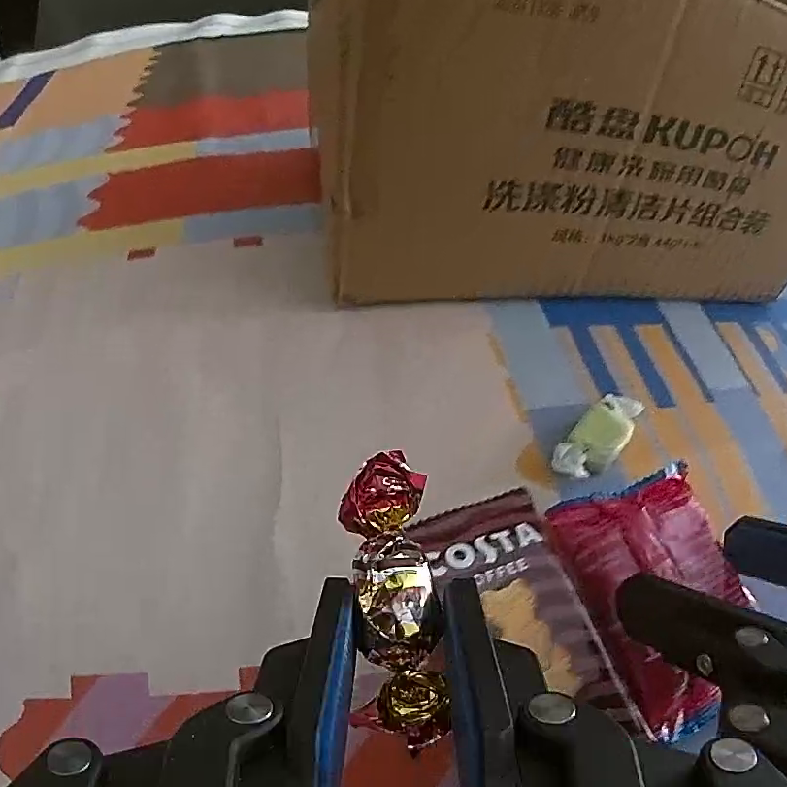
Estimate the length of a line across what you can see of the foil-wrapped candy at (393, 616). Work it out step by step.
Actual size ≈ 6.1 cm
Edge pixels: (379, 454), (405, 738)
Apparent size = √((405 - 379)² + (738 - 454)²) = 285 px
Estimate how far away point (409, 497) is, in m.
0.128
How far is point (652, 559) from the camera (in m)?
0.164
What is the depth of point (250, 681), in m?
0.151
